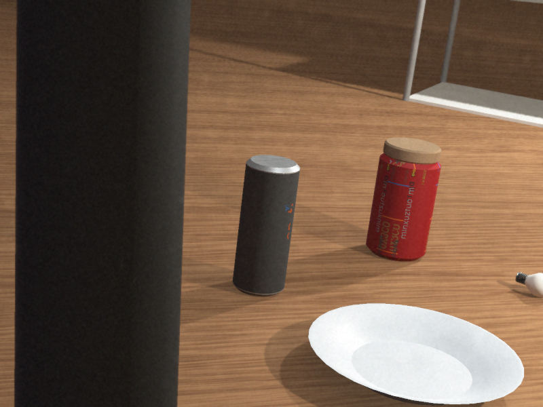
Hey, which is nearer the camera, the plate @ (416, 354) or the bulb @ (531, 283)?
the plate

Figure out whether the jar @ (404, 199) or point (124, 237) is nearer the camera.
point (124, 237)

Which of the can @ (265, 224) and point (372, 150) is the camera farther from?
point (372, 150)

does point (121, 93) exceed 490 millimetres in distance from the camera
Write 1 for yes and 0 for no.
0

camera to point (81, 11) distance pls
A rough figure will do. Spell it out.
two hundred fifty-one millimetres

